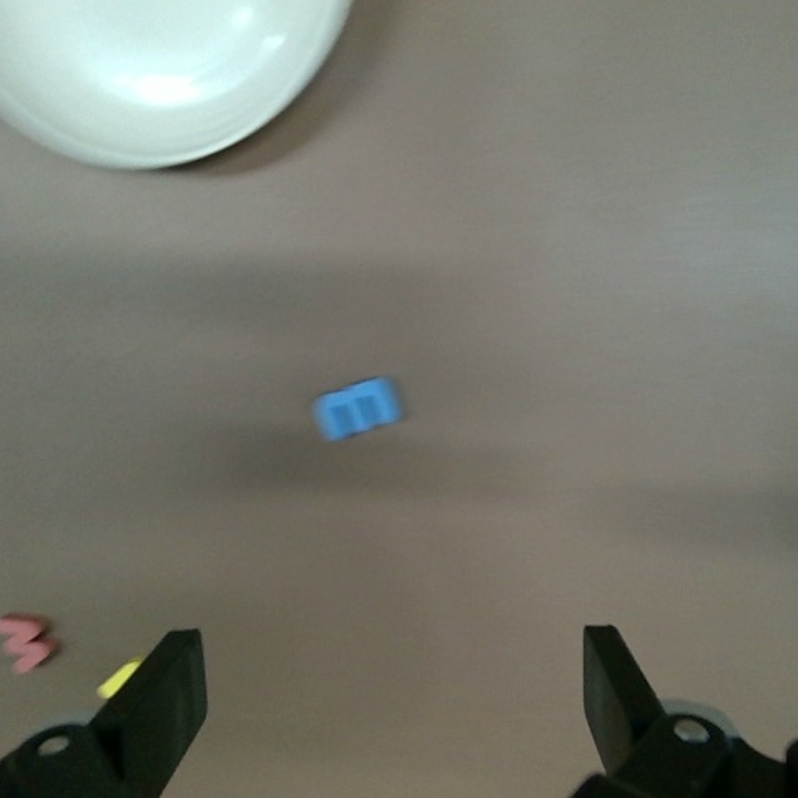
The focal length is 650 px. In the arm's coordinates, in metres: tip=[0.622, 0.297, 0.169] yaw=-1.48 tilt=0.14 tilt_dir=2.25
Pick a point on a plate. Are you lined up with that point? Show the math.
Plate: pixel (125, 83)
Where the gripper would land: (453, 453)
Error right in the image ≈ -0.154 m
Error up in the image ≈ 0.182 m
Image right, in the arm's axes = (cos(yaw), sin(yaw)) = (cos(-1.48), sin(-1.48)) = (0.091, -0.996)
Image up, in the arm's axes = (-sin(yaw), cos(yaw)) = (0.996, 0.091)
Move = error right × image right + error up × image up = -0.154 × (0.091, -0.996) + 0.182 × (0.996, 0.091) = (0.167, 0.170) m
Goal = tip + move = (0.622, 0.297) + (0.167, 0.170) = (0.789, 0.467) m
Length of the move = √(0.167² + 0.170²) = 0.238 m
Lined up (within 0.02 m)? 0.238 ≥ 0.02, so no
